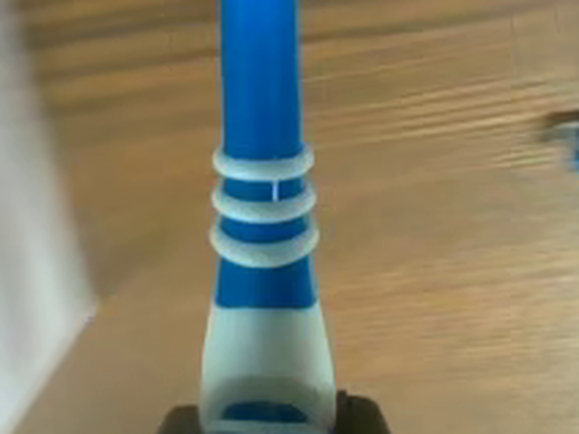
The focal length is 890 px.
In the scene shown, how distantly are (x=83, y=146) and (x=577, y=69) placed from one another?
0.425ft

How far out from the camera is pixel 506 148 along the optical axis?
227 millimetres

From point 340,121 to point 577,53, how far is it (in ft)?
0.20

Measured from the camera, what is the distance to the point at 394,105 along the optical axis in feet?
0.74

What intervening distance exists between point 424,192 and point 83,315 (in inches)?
4.18

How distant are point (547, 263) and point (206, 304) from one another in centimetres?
9.4

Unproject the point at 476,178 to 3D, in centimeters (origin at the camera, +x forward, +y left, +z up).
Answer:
(23.1, -4.8, 1.0)

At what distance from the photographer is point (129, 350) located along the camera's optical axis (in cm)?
26.5

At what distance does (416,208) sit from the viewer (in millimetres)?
236

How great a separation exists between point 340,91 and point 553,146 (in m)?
0.06

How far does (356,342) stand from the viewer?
255mm

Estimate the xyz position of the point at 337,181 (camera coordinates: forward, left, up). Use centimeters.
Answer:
(23.6, -1.2, 1.0)

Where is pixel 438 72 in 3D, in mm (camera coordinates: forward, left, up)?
(221, -37, 36)

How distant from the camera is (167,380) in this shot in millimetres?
268

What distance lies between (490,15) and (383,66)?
0.094 feet

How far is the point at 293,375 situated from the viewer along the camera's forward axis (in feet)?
0.29

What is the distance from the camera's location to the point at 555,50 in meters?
0.21

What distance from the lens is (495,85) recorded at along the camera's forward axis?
22.0 centimetres
